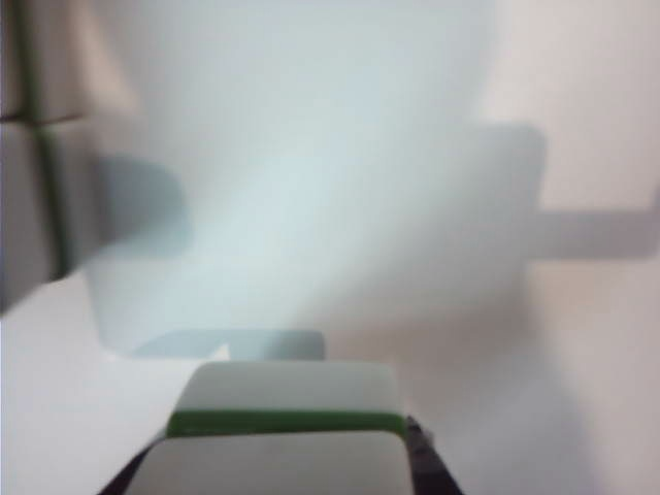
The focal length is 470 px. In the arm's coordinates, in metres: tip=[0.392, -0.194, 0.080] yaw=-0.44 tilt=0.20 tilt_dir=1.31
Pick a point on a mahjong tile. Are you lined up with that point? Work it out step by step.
Mahjong tile: at (284, 449)
Spot straight below the gripper: (312, 336)
Error right in the image: about 0.001 m
Error up in the image: about 0.012 m (measured in the arm's xy plane; from this camera angle, the point appears below the landing spot)
Image right, in the arm's axes = (cos(yaw), sin(yaw)) = (cos(-0.44), sin(-0.44)) = (0.905, -0.426)
Image up, in the arm's axes = (-sin(yaw), cos(yaw)) = (0.426, 0.905)
Move = error right * image right + error up * image up = 0.001 * (0.905, -0.426) + 0.012 * (0.426, 0.905) = (0.006, 0.010) m
Goal = tip + move = (0.392, -0.194) + (0.006, 0.010) = (0.398, -0.184) m
Length of the move = sqrt(0.006^2 + 0.010^2) = 0.012 m
Lined up (within 0.02 m)? 0.012 < 0.02, so yes
